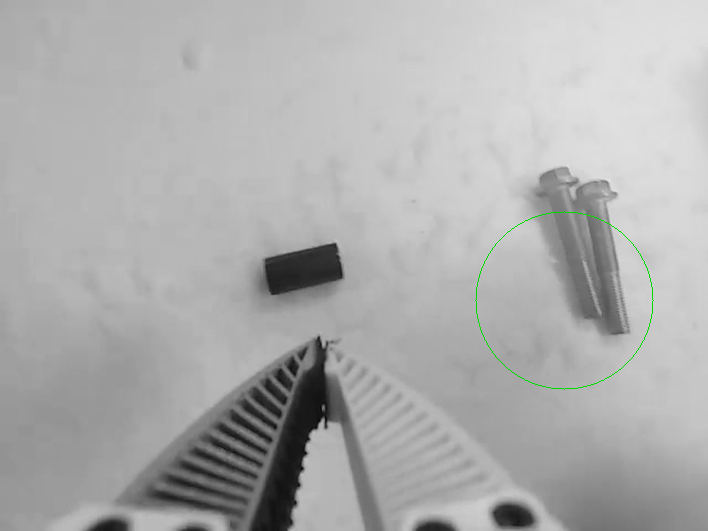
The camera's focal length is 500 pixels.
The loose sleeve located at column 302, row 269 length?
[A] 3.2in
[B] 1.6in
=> [B] 1.6in
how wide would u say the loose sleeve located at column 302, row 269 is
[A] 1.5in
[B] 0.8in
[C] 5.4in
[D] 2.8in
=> [B] 0.8in
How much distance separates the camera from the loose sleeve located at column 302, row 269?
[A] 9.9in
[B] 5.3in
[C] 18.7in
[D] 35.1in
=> [A] 9.9in
